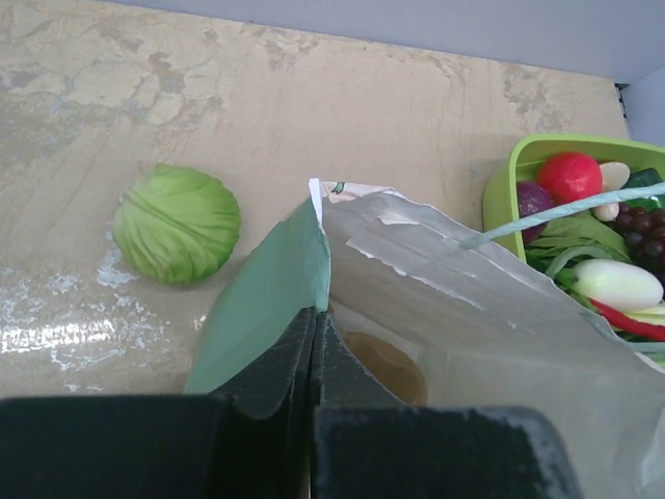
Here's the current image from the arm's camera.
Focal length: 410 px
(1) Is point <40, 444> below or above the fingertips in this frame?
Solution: In the frame, point <40, 444> is below the fingertips.
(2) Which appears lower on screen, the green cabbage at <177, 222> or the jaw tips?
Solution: The jaw tips are lower in the image.
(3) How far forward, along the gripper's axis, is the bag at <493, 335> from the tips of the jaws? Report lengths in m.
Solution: 0.061 m ahead.
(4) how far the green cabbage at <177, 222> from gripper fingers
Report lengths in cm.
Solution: The fingertips are 20.1 cm from the green cabbage at <177, 222>.
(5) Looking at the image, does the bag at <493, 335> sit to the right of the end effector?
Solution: yes
